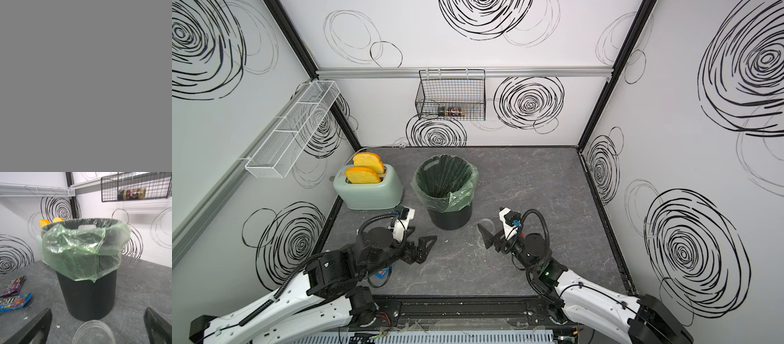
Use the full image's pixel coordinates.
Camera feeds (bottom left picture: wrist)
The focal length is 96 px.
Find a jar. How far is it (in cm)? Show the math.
Position in the image: (94, 330)
Edges: (76, 331), (112, 331)
Size in the image = 112 - 76 = 36 px
Real size ≈ 10.0 cm
Depth = focal length · real size / size in the image = 96 · 10.0 / 36 = 26.7 cm
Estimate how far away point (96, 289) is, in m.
0.23
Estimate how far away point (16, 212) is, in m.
0.56
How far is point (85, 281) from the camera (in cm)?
21.1
